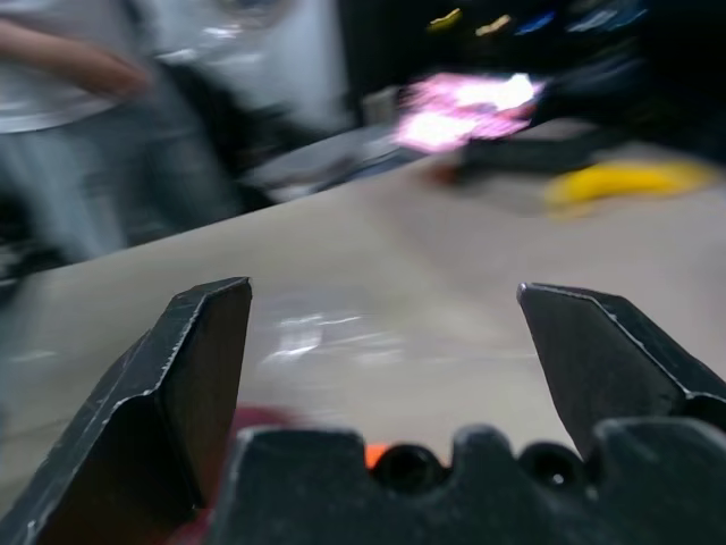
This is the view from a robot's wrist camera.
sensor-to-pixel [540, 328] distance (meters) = 0.098
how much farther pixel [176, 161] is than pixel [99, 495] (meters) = 0.904
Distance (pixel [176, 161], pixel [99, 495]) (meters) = 1.007
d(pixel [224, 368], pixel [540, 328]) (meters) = 0.067
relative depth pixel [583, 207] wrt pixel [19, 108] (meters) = -0.376
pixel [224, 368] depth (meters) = 0.082
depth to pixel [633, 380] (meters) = 0.067
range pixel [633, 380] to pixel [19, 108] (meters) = 1.098
